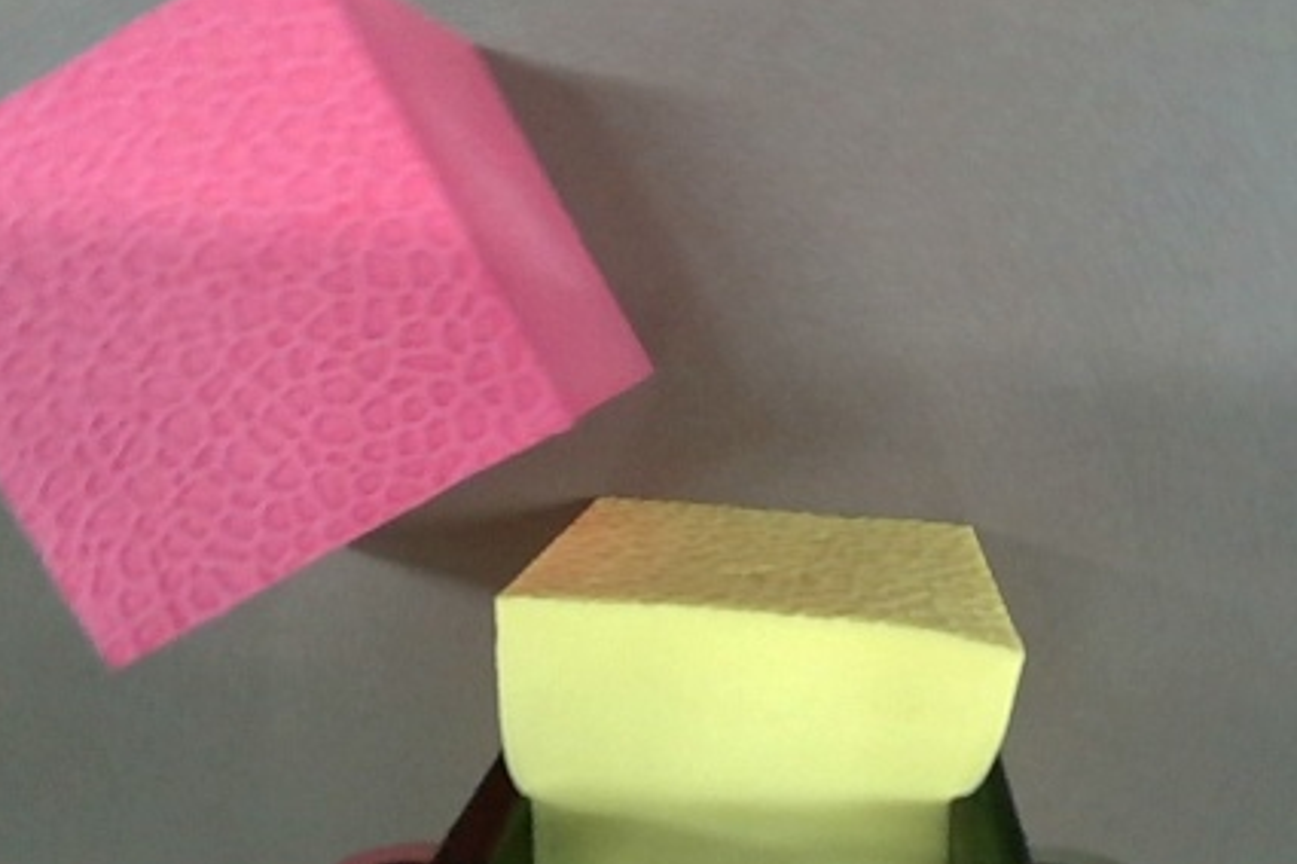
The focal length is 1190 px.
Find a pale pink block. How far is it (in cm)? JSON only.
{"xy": [248, 282], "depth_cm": 12.6}
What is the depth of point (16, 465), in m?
0.128
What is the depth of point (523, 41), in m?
0.184
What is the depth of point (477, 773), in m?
0.196
